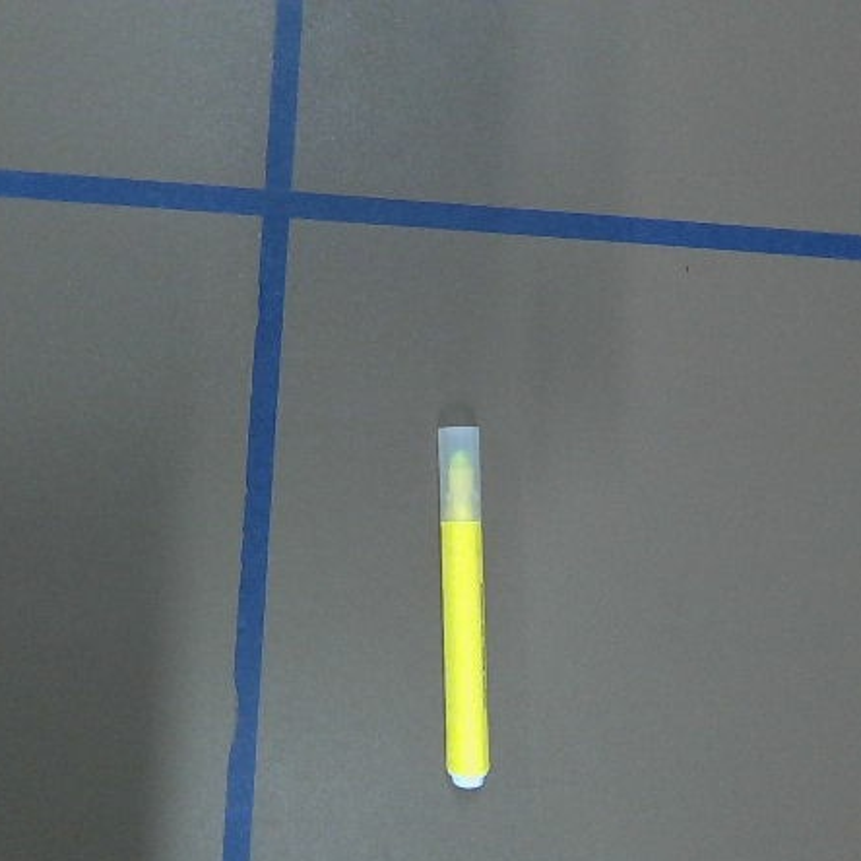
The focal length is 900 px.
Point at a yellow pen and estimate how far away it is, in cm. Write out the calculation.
Location: (466, 607)
Endpoints: (459, 425), (468, 788)
Apparent size = sqrt((468 - 459)^2 + (788 - 425)^2) = 363 px
Physical size ≈ 13.7 cm
Depth = focal length * physical size / apparent size = 900 * 13.7 / 363 = 34.0 cm
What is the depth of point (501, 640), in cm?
34.5
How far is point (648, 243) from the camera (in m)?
0.350
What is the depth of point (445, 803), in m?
0.341
